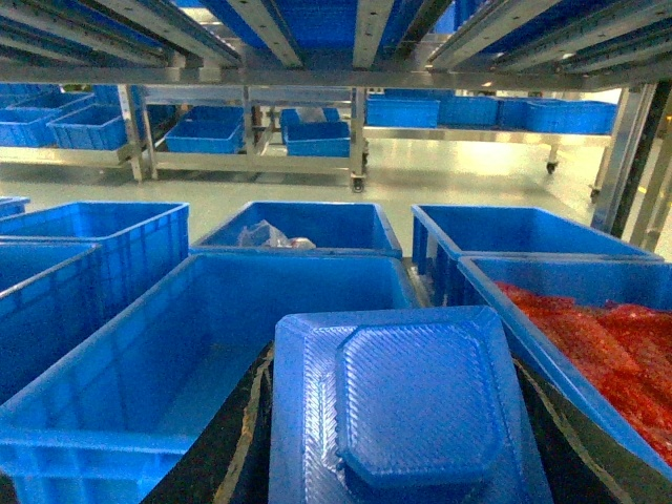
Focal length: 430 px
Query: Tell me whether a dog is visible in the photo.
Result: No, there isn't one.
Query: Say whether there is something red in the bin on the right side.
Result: Yes, the bin on the right holds red items.
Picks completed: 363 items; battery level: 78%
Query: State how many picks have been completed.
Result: 363 items
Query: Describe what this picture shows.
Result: A blue gripper part reaches over several blue bins, with metal shelving and more blue containers in the background.
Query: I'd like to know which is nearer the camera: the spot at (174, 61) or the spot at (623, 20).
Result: the spot at (623, 20)
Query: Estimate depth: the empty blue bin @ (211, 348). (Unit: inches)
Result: approx. 27.0 inches
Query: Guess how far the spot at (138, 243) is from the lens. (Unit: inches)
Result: approx. 33.4 inches
